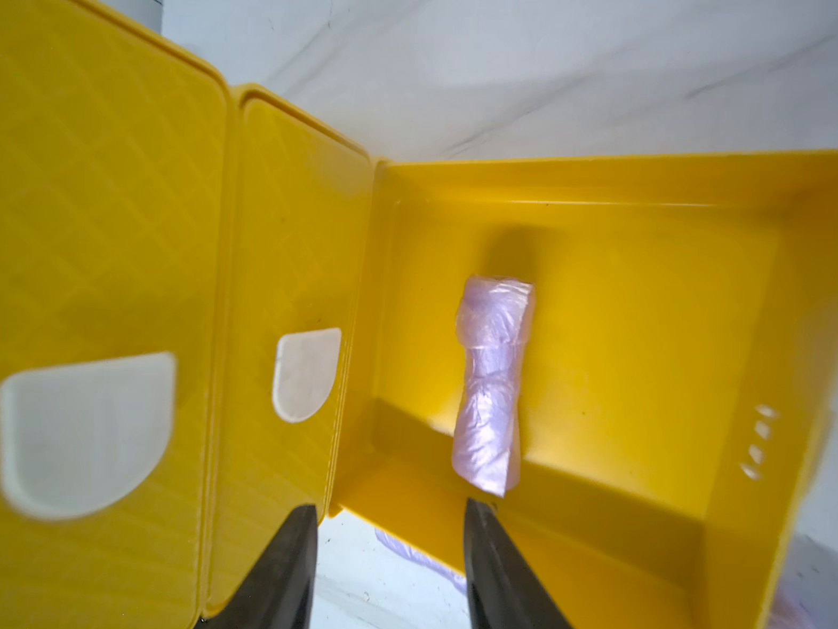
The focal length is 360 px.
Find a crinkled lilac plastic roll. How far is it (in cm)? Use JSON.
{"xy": [499, 301], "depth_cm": 18.3}
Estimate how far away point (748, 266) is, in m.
0.159
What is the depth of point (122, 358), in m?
0.091
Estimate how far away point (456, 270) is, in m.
0.230
